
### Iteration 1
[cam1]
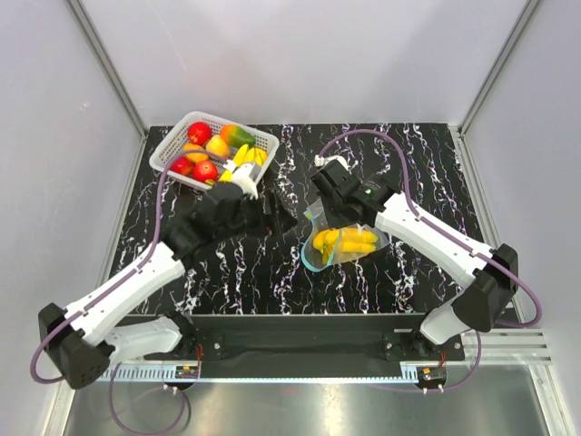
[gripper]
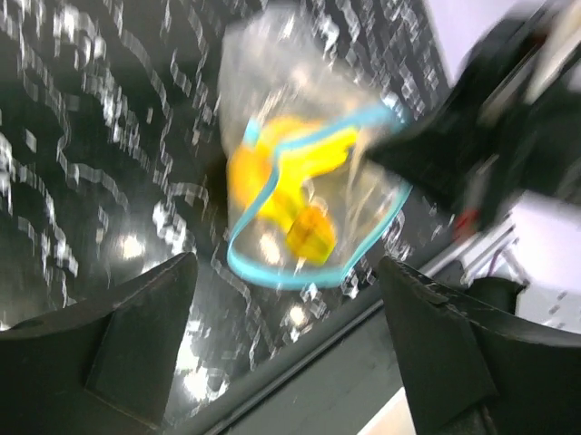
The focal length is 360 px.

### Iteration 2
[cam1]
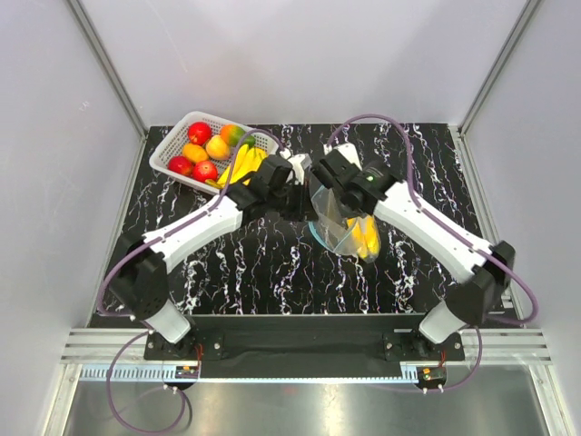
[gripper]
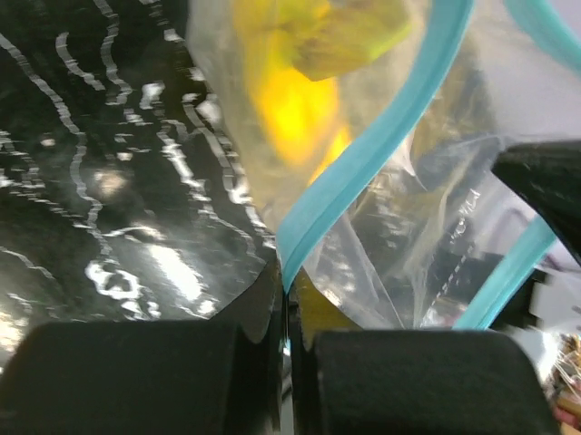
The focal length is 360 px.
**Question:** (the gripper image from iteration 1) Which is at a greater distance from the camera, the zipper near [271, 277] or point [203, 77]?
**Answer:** point [203, 77]

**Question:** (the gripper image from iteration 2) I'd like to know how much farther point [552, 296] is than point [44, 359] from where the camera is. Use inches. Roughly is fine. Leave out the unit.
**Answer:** 13

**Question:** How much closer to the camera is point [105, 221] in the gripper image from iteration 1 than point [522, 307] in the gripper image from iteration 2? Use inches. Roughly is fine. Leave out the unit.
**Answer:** 2

